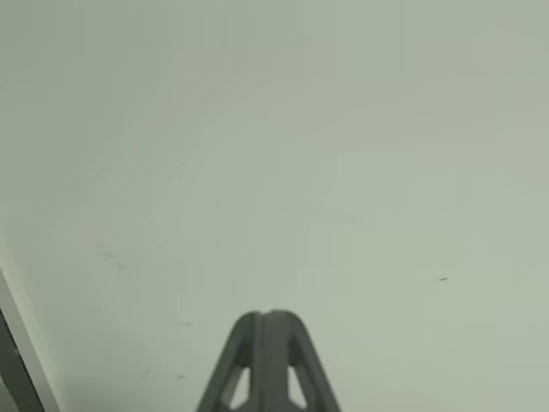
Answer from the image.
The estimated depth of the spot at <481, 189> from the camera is 659 mm.
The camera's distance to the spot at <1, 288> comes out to 739 mm.
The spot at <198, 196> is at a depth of 678 mm.
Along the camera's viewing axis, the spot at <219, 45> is 618 mm out.
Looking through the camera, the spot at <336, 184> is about 665 mm away.
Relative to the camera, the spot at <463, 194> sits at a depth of 662 mm.
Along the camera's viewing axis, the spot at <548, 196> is 656 mm out.
